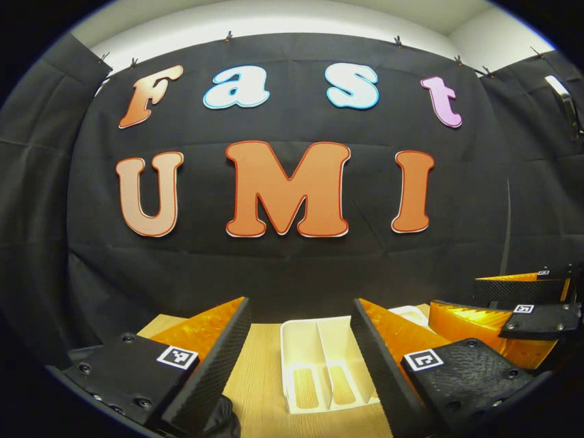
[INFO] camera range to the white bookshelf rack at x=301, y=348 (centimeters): 45.5
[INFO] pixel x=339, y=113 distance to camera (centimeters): 60.9
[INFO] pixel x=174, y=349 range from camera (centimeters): 6.4
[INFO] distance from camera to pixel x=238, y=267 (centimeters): 64.9
